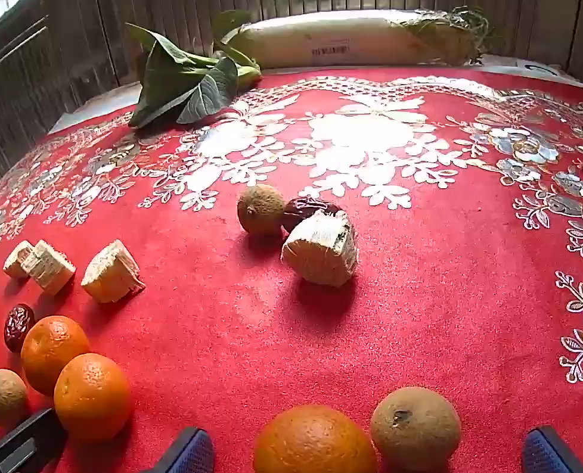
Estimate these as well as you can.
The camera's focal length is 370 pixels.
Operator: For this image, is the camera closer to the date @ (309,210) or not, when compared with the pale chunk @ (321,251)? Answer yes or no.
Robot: No.
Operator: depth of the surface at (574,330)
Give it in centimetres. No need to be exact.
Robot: 11cm.
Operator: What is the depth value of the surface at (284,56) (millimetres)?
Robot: 389mm.
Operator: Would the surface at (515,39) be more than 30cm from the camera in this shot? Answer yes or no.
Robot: Yes.
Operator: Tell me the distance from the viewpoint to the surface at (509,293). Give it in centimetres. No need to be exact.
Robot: 13cm.
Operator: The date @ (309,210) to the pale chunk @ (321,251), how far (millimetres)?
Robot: 32mm.
